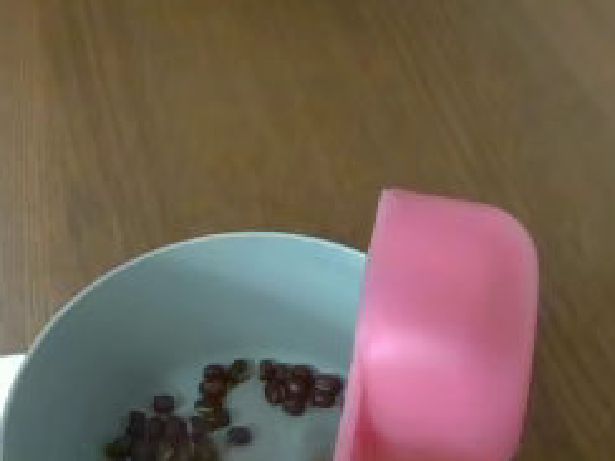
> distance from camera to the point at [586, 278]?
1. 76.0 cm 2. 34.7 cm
2. 34.7 cm
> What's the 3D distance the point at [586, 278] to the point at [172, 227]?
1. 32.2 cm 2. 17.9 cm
2. 17.9 cm
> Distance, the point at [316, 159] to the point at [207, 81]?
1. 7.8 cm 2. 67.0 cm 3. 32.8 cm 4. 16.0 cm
1. 7.8 cm
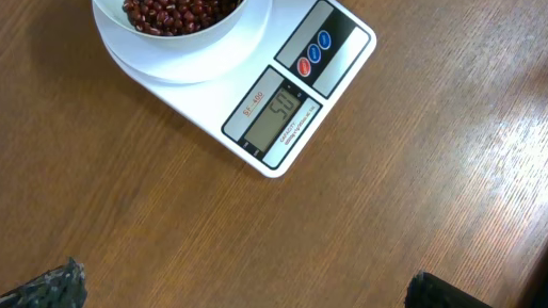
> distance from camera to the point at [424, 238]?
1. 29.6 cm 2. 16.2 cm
1. 29.6 cm
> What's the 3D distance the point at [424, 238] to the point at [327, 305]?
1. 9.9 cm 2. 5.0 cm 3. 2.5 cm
1. 9.9 cm
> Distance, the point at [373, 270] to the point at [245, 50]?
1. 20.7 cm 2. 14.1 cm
1. 20.7 cm
